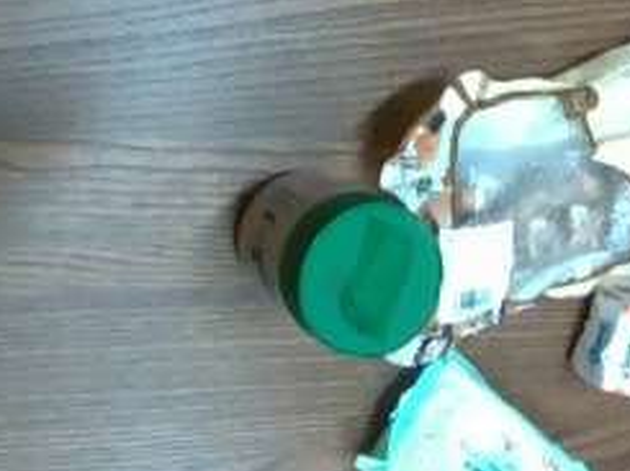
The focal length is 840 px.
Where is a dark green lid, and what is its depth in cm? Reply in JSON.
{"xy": [363, 274], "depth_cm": 33.8}
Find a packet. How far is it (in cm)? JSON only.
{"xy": [466, 459], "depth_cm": 43.5}
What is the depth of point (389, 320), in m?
0.343
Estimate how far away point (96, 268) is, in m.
0.391
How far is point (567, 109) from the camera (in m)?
0.433
